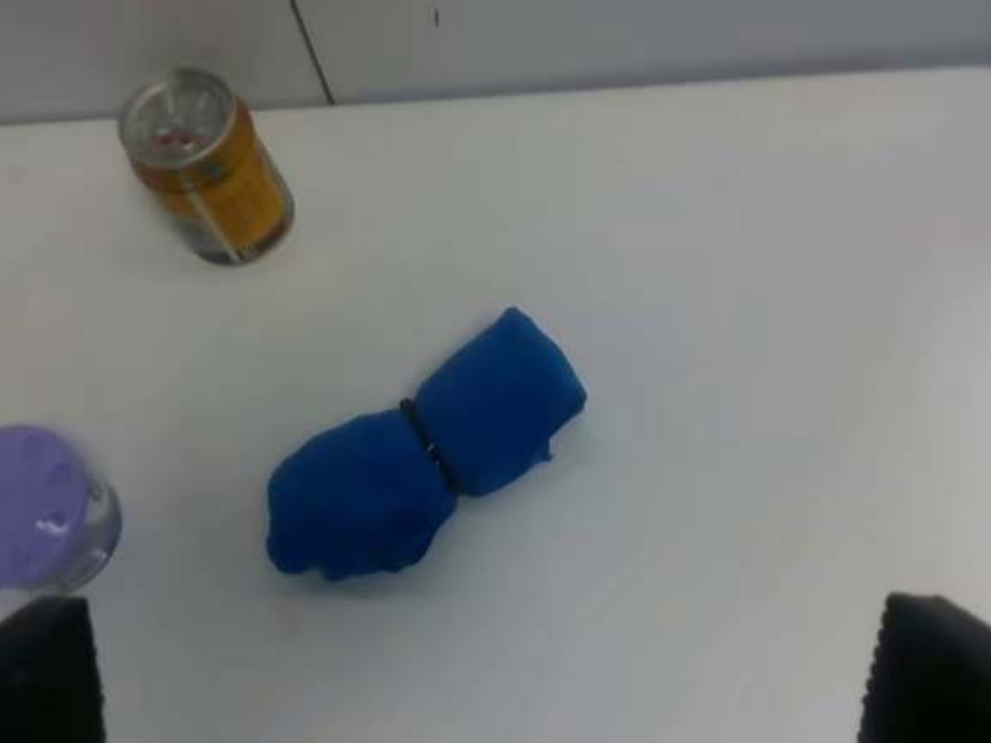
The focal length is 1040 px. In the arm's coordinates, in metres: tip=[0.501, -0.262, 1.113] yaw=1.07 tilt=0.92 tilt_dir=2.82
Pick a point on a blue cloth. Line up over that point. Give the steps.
Blue cloth: pixel (428, 444)
Spot straight below the gripper: below the image
Error right in the image ≈ -0.078 m
Error up in the image ≈ 0.180 m
Image right, in the arm's axes = (cos(yaw), sin(yaw)) = (cos(1.07), sin(1.07)) = (0.480, 0.877)
Image up, in the arm's axes = (-sin(yaw), cos(yaw)) = (-0.877, 0.480)
Move = error right · image right + error up · image up = -0.078 · (0.480, 0.877) + 0.180 · (-0.877, 0.480) = (-0.195, 0.018) m
Target = tip + move = (0.501, -0.262) + (-0.195, 0.018) = (0.306, -0.244) m
Distance to move = √((-0.195)² + 0.018²) = 0.196 m
Lined up to begin with (within 0.02 m)? 0.196 ≥ 0.02, so no
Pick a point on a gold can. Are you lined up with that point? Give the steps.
Gold can: pixel (205, 166)
Spot straight below the gripper: below the image
Error right in the image ≈ -0.172 m
Error up in the image ≈ 0.310 m
Image right, in the arm's axes = (cos(yaw), sin(yaw)) = (cos(1.07), sin(1.07)) = (0.480, 0.877)
Image up, in the arm's axes = (-sin(yaw), cos(yaw)) = (-0.877, 0.480)
Move = error right · image right + error up · image up = -0.172 · (0.480, 0.877) + 0.310 · (-0.877, 0.480) = (-0.354, -0.002) m
Target = tip + move = (0.501, -0.262) + (-0.354, -0.002) = (0.147, -0.264) m
Distance to move = √((-0.354)² + (-0.002)²) = 0.354 m
Lined up (within 0.02 m)? 0.354 ≥ 0.02, so no
